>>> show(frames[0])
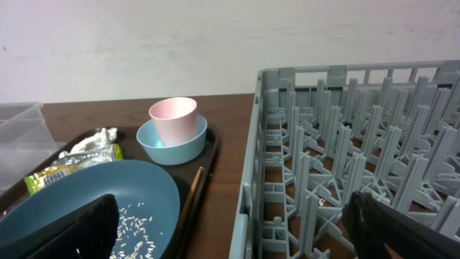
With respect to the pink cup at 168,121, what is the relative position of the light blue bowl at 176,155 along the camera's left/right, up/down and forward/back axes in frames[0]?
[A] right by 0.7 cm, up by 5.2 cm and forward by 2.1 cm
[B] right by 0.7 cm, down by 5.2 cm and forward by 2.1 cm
B

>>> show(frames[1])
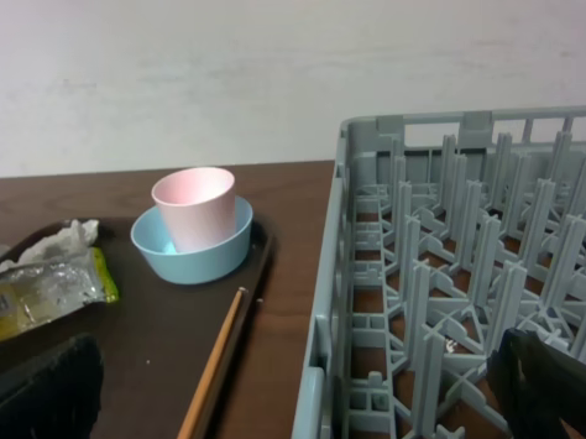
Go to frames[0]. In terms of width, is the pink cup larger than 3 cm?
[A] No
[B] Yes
B

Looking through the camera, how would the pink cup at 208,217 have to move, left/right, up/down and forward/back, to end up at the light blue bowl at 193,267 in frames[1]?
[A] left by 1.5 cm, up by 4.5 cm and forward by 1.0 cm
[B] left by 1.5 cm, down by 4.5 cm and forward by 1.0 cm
B

